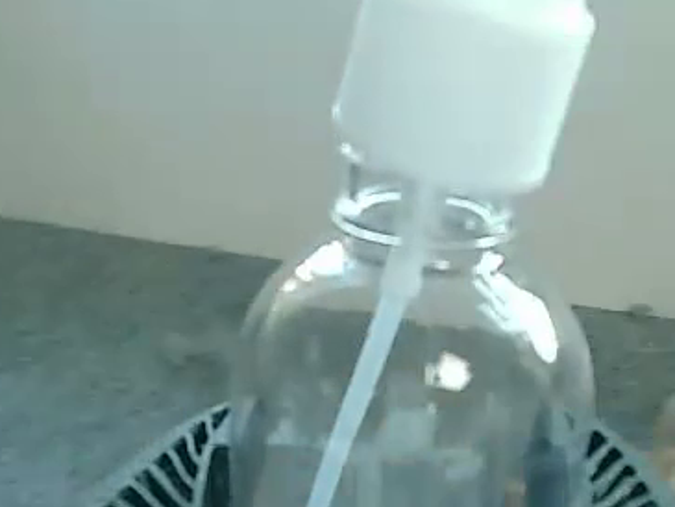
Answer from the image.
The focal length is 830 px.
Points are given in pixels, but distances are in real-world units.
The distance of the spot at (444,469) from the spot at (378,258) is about 0.022 m.
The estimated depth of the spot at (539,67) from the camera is 0.074 m.
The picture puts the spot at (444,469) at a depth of 0.084 m.
